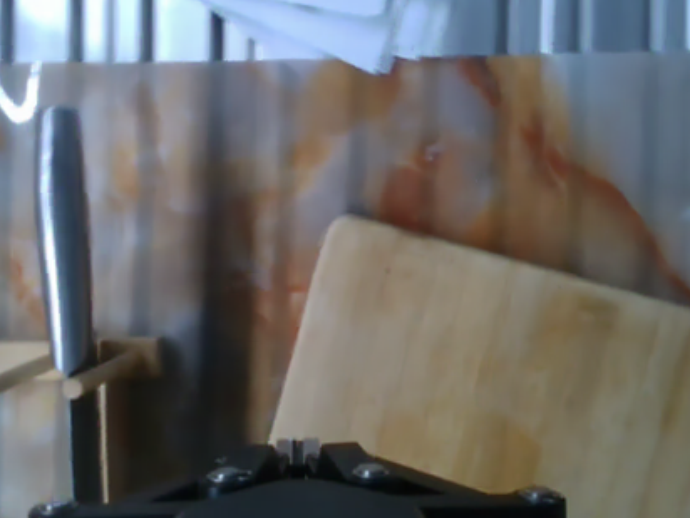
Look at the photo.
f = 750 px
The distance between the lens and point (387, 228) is 40.6 cm.
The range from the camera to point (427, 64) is 42.3 cm.
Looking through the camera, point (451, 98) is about 42.3 cm away.
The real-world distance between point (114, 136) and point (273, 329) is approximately 14.1 cm.
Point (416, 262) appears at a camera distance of 40.7 cm.
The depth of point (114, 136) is 42.2 cm.
